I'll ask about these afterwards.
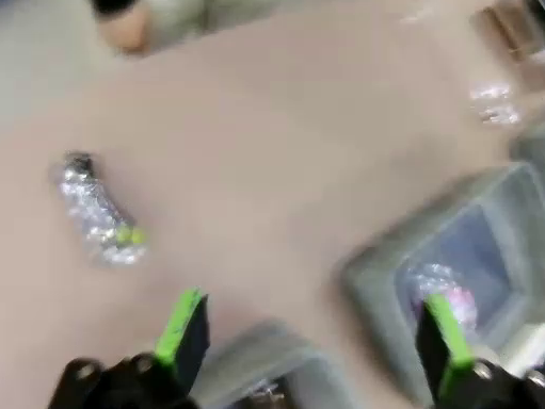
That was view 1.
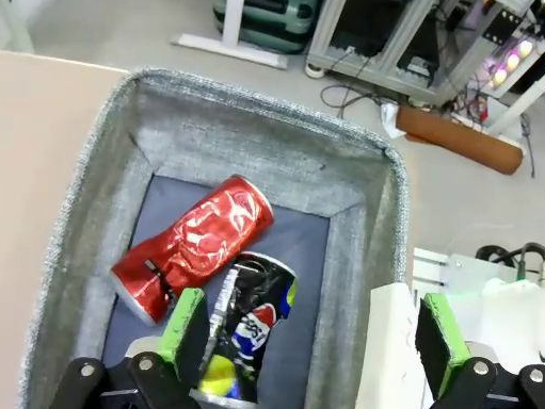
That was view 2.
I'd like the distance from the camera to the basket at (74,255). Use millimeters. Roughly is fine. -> 233 mm.
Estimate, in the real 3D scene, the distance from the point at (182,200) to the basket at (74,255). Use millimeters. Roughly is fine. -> 113 mm.
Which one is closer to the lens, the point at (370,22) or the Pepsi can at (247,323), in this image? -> The Pepsi can at (247,323).
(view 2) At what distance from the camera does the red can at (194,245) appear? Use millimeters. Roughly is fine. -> 268 mm.
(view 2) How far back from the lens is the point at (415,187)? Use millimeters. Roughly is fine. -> 1463 mm.
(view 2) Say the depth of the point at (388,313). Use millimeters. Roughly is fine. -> 244 mm.
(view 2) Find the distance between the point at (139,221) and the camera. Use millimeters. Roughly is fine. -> 309 mm.
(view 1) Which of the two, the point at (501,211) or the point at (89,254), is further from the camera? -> The point at (501,211).
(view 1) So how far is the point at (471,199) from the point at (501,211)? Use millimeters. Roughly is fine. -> 145 mm.
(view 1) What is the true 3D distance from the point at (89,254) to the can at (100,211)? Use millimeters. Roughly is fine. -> 62 mm.
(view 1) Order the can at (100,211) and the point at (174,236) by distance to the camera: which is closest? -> The can at (100,211).
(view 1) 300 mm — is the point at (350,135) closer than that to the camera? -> No.
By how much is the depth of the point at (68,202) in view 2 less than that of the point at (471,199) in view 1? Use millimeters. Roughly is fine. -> 188 mm.
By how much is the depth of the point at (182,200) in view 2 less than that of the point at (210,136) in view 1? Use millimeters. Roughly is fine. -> 110 mm.
